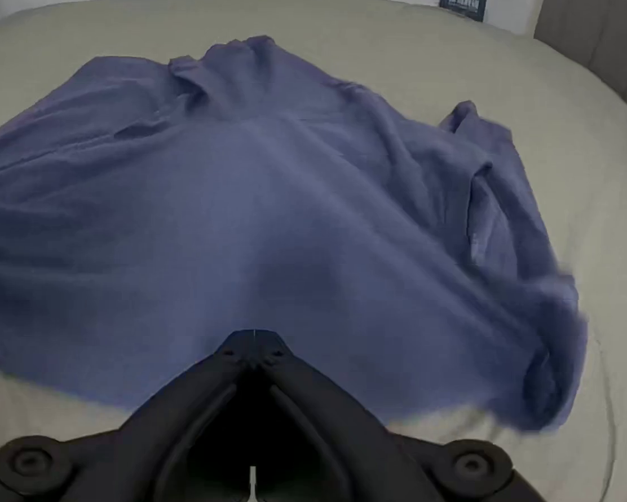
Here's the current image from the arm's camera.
More than 800 millimetres between the camera and the point at [531, 131]? Return JSON. -> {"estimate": false}
what depth is the point at [78, 55] at
Measure in mm. Roughly is fine. Return JSON. -> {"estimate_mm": 343}
So how far away from us is the point at [16, 227] in this picture? Measure in mm. Roughly is fine. Return JSON. -> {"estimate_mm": 161}
Camera distance of the point at [4, 250]? Measure in mm. Roughly is fine. Return JSON. -> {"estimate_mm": 153}
